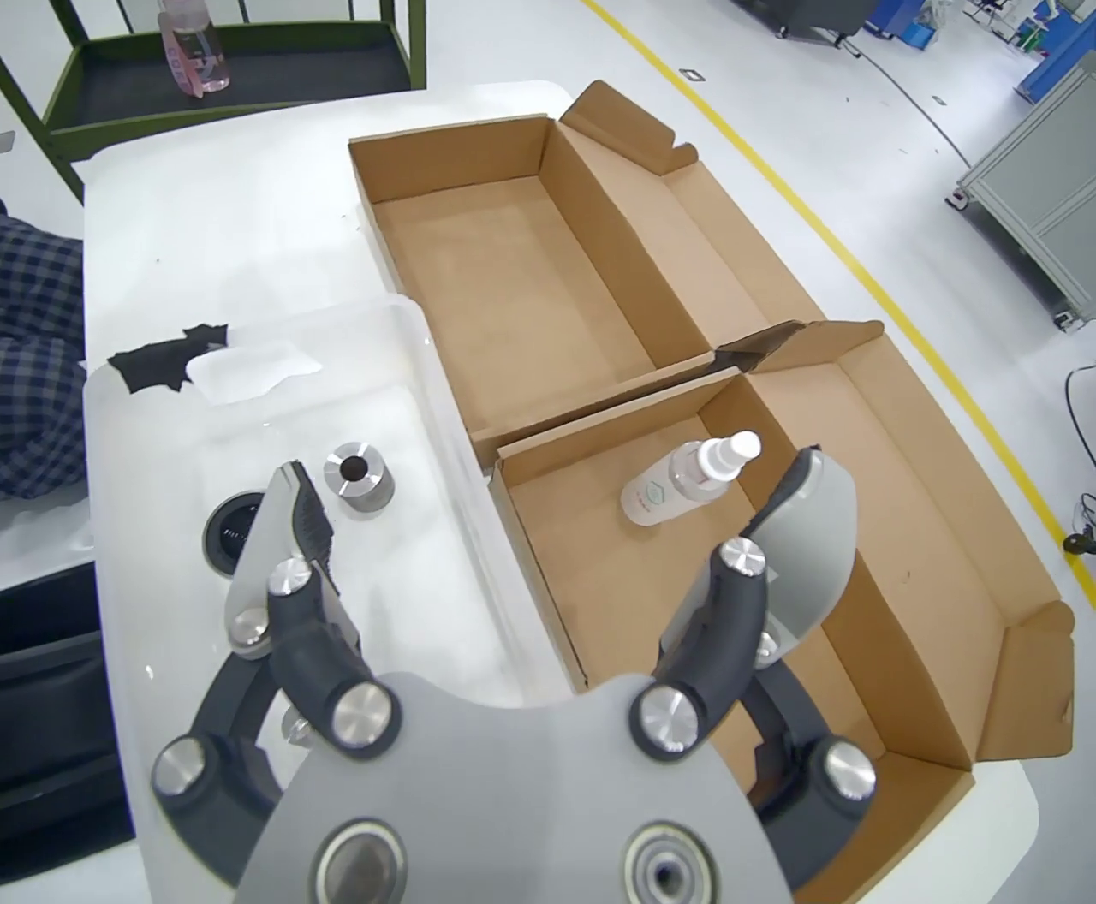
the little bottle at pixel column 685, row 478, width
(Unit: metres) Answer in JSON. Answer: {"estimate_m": 0.039}
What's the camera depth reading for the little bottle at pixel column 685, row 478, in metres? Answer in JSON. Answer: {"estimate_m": 0.244}
